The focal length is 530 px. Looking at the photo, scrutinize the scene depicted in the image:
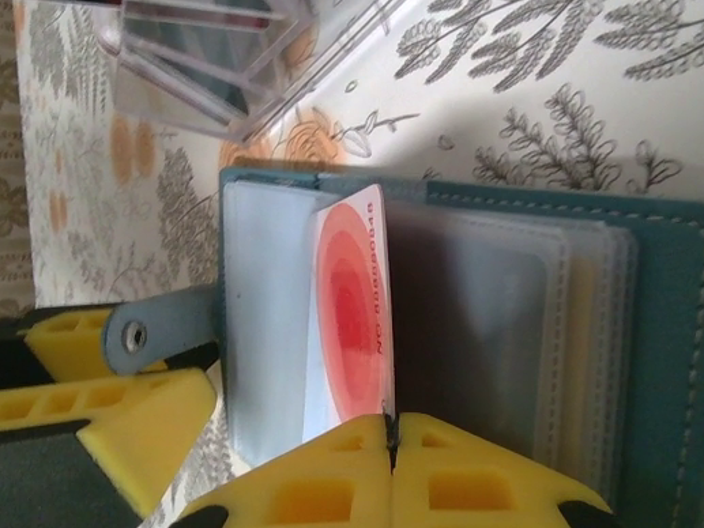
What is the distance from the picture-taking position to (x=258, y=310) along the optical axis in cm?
16.6

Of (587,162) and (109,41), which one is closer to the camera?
(587,162)

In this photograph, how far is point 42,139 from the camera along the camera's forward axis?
47.8 cm

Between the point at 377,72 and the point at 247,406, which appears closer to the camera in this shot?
the point at 377,72

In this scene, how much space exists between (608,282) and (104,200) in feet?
1.069

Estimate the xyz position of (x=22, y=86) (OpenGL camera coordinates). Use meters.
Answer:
(-0.332, 0.180, -0.545)

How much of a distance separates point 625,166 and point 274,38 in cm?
8.6

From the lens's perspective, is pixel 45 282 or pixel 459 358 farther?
pixel 45 282

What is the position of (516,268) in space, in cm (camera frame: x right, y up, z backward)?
(2.6, -0.1, -8.3)

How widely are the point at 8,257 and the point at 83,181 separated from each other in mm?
339

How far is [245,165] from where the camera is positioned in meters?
0.183

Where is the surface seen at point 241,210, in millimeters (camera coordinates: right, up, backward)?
(-34, 17, -167)

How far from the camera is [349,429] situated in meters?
0.084

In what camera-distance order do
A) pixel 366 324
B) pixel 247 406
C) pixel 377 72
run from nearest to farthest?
pixel 366 324, pixel 377 72, pixel 247 406

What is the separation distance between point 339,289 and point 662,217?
0.202 feet

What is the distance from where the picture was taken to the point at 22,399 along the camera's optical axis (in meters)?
0.158

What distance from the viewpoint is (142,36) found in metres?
0.114

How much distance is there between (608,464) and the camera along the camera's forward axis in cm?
8.0

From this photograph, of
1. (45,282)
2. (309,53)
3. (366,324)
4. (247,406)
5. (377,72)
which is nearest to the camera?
(366,324)

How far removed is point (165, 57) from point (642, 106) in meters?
0.102

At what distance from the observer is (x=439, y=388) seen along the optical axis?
0.322 feet

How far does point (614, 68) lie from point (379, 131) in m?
0.058

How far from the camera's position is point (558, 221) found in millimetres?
80
